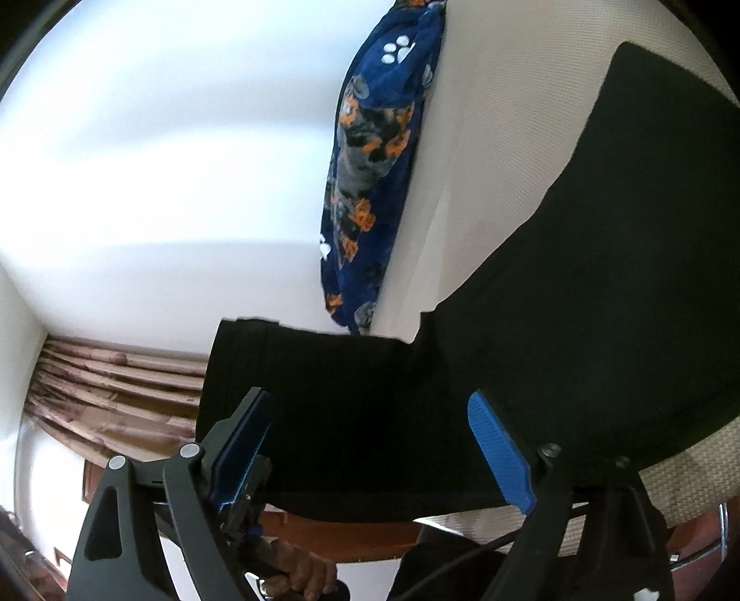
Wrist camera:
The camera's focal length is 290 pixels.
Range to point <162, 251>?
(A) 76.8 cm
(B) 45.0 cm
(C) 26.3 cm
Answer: A
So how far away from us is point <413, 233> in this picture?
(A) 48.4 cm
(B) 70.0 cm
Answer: A
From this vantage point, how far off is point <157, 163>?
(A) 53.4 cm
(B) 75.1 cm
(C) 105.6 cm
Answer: A
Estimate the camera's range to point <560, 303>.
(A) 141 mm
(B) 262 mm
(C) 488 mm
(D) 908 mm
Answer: A
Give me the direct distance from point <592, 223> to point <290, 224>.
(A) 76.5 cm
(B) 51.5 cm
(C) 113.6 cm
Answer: A
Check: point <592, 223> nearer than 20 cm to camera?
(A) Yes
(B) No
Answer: A
